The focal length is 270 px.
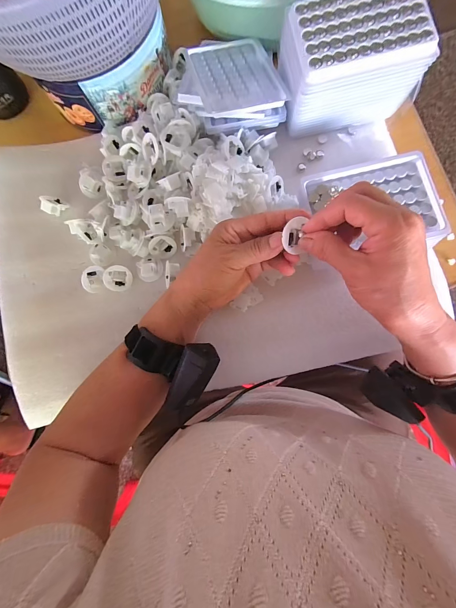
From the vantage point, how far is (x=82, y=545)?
18.5cm

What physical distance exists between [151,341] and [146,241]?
0.131 m

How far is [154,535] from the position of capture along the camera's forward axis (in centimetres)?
16.7

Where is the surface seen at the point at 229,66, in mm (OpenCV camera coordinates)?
(1, -288, 328)

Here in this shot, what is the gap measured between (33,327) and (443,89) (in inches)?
64.58

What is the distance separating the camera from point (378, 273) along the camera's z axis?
7.77 inches

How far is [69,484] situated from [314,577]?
0.200 metres

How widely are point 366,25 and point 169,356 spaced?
0.374m

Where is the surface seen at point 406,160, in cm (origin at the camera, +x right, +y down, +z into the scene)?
(19.4, -15.6, 29.4)

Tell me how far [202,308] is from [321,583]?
21.3 centimetres

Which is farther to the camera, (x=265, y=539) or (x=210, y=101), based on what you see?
(x=210, y=101)

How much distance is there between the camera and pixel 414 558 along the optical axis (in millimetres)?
156

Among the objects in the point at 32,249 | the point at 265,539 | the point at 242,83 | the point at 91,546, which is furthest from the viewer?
the point at 32,249

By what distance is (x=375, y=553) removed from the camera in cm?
16.1

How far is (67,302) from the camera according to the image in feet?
1.120

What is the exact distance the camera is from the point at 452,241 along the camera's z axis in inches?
12.49

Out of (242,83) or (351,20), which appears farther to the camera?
(242,83)

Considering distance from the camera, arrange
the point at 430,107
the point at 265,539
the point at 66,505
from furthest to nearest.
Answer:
the point at 430,107, the point at 66,505, the point at 265,539

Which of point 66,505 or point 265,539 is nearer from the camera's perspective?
point 265,539

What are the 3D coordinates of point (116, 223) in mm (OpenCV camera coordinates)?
(-142, -102, 345)

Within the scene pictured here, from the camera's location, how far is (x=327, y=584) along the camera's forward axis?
0.145 meters

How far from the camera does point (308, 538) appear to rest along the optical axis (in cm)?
16.3

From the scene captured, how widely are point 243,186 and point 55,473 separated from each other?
34.1cm
